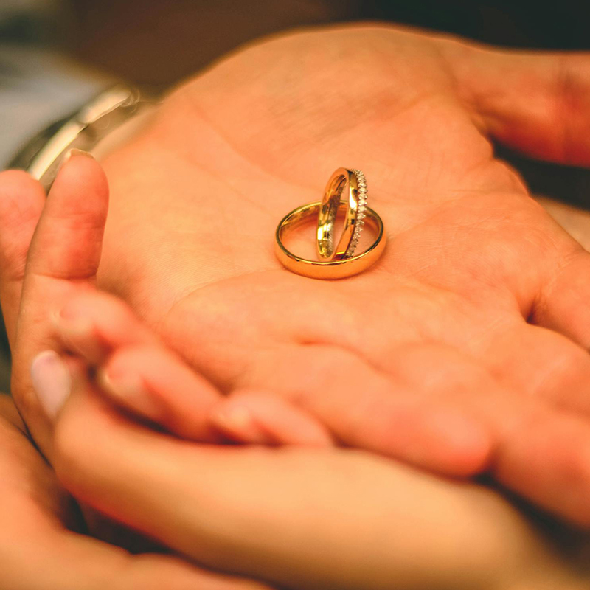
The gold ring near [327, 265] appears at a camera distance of 18.2 cm.
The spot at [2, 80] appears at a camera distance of 26.9 cm.
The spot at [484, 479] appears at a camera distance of 14.4 cm.
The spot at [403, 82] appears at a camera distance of 21.8 cm.
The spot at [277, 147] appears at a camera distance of 21.2 cm.
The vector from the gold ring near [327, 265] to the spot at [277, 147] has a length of 4.2 cm.
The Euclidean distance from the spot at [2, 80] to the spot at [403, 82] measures 12.2 cm.
